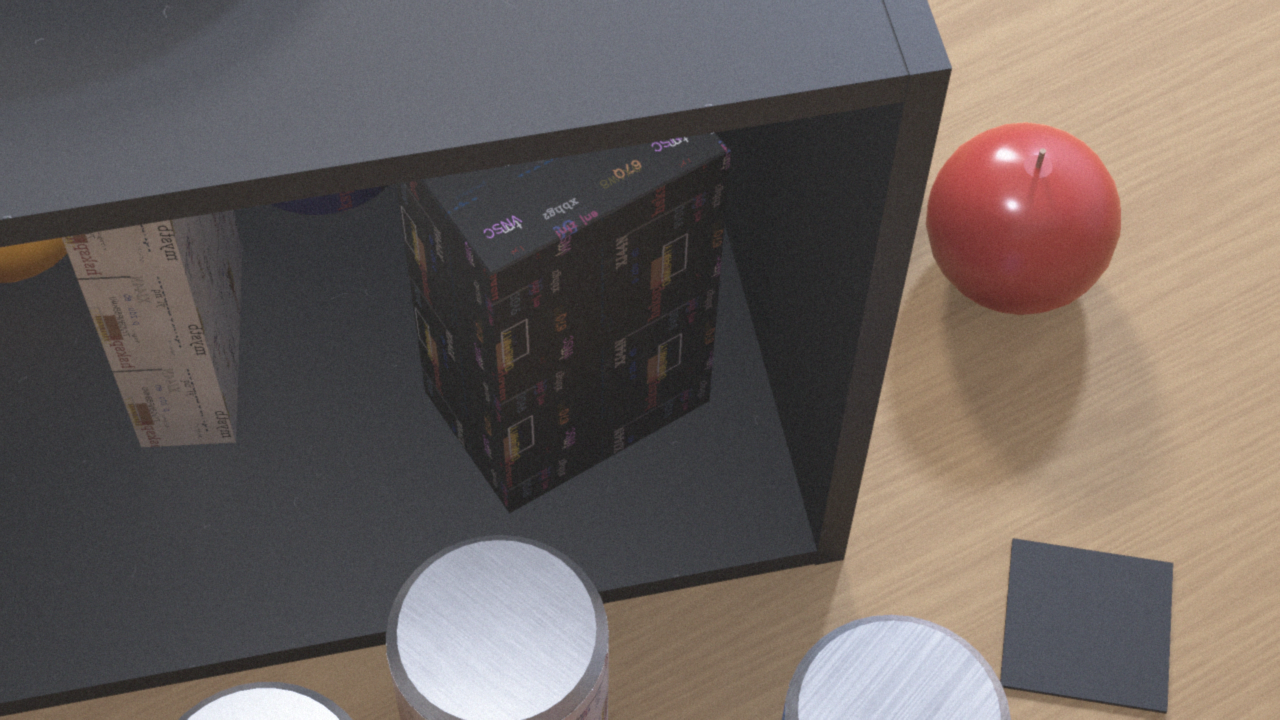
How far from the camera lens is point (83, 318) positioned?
2.905 ft

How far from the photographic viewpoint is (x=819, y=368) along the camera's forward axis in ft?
2.528

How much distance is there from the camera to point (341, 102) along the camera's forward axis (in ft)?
1.892

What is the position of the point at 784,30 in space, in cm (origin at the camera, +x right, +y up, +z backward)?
(4.0, 9.1, -59.2)

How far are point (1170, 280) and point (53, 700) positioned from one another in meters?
0.490

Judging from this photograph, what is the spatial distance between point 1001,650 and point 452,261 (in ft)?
0.882

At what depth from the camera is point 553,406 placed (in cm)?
79.3

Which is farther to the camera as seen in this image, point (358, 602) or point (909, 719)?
point (358, 602)

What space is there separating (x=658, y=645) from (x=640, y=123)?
303 mm

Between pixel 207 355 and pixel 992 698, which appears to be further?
pixel 207 355

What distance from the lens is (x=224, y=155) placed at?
22.31 inches

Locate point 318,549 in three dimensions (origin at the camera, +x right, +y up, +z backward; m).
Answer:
(-0.125, -0.074, -0.832)

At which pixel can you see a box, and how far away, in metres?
[567,303], 0.740 metres

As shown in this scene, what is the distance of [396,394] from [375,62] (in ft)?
0.989

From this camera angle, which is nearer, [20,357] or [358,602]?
[358,602]

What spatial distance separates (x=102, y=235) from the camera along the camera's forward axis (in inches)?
28.68

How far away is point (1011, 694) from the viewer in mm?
818

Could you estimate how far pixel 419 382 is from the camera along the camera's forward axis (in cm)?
87.2
